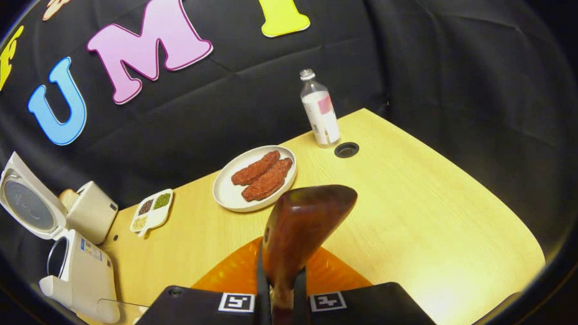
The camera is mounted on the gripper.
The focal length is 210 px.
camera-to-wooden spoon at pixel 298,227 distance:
3.0 inches
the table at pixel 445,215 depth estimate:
9.1 inches
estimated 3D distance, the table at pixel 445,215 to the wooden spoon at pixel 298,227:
11.0 inches
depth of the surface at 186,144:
23.7 inches
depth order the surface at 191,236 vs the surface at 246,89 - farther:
The surface at 246,89
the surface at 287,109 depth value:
25.4 inches
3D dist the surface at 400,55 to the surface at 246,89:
21.9 inches
